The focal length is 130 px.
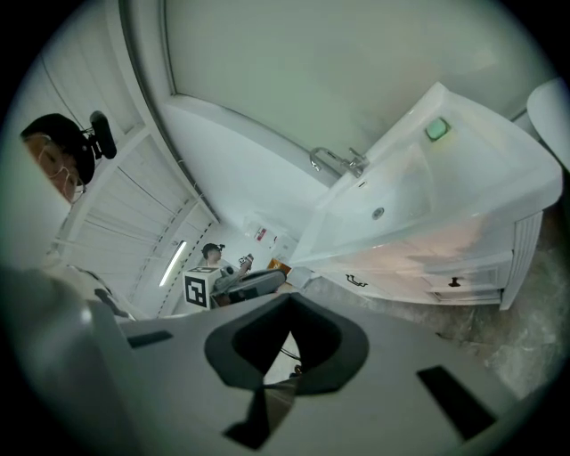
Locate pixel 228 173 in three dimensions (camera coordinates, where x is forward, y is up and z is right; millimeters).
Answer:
(1359, 582, -663)

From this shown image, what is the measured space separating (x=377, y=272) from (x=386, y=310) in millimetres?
726

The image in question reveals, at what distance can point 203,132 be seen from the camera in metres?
0.922

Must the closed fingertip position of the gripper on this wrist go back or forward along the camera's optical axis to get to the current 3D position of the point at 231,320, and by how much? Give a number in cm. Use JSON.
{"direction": "back", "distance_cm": 4.3}

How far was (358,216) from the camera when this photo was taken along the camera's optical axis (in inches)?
26.89

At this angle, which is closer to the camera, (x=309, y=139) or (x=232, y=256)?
(x=309, y=139)

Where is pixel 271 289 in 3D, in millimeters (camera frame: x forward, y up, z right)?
(237, -120, -33)

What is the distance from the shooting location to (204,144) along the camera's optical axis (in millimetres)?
1081

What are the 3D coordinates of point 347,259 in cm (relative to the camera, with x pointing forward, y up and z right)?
(40.1, -10.7, 18.8)

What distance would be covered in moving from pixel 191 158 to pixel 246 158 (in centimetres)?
111.7

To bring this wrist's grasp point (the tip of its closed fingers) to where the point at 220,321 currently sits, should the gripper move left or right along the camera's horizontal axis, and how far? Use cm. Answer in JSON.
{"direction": "left", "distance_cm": 3.1}

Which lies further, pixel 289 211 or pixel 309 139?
pixel 289 211

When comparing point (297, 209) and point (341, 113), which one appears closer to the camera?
point (341, 113)

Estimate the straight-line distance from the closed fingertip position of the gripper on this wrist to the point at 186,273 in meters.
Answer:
0.230

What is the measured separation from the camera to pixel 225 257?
13.428ft

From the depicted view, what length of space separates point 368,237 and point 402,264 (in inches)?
11.01

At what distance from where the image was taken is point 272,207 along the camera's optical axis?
155.0cm

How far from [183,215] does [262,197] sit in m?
2.294

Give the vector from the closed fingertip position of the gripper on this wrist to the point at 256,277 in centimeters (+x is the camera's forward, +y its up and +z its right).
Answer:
(14.5, -4.8, -5.5)

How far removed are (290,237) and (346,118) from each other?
166.5 cm

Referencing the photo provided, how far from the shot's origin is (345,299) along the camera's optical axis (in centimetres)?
124.4

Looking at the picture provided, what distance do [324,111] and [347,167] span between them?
1.124 ft

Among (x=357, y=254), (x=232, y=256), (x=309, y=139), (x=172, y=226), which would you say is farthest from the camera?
(x=232, y=256)

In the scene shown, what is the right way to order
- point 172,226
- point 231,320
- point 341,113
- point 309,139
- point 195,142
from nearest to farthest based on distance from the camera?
point 231,320 → point 341,113 → point 309,139 → point 195,142 → point 172,226

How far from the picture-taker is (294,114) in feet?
2.193

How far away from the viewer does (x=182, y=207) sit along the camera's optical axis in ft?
8.324

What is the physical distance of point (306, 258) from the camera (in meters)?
0.650
